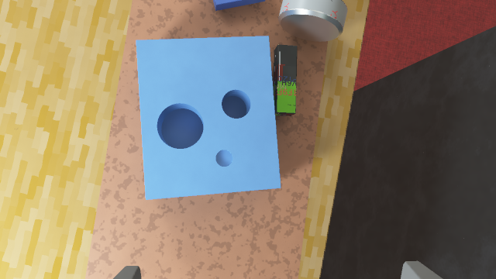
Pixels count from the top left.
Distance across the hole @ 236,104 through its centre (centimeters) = 3
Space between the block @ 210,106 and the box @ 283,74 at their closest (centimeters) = 1
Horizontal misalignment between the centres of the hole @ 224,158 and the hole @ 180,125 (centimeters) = 6
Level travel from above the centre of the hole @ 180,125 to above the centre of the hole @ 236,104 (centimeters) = 7
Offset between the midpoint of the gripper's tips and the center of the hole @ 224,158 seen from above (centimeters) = 4
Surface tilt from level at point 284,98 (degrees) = 0
